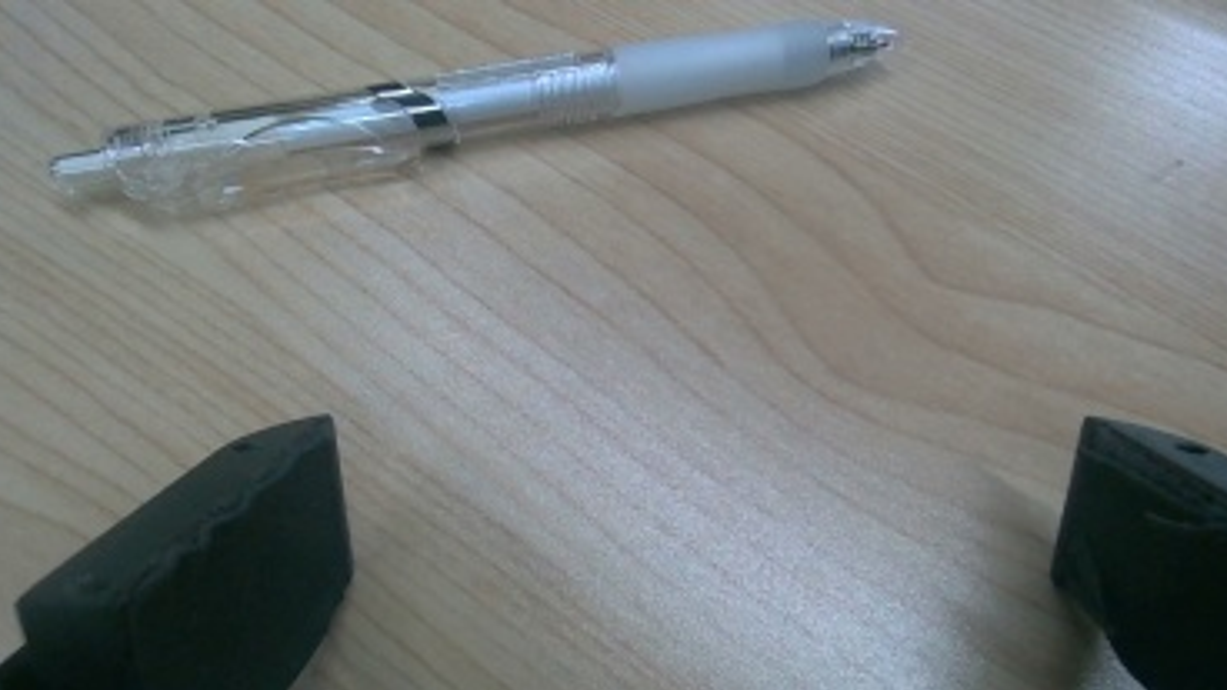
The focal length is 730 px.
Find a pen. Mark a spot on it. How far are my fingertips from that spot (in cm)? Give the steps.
Where the fingertips would meet: at (692, 441), depth ~ 11.2 cm
Pen: at (218, 158), depth ~ 12.0 cm
Ahead = object depth - fingertip depth = 12.0 - 11.2 = 0.8 cm
Right of the fingertips ~ -7.9 cm
Down from the fingertips ~ -4.7 cm
Distance = sqrt(ahead**2 + right**2 + down**2) = sqrt(0.8**2 + (-7.9)**2 + (-4.7)**2) = 9.2 cm
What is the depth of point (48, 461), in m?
0.104
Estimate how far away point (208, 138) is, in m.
0.120
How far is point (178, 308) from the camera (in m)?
0.116
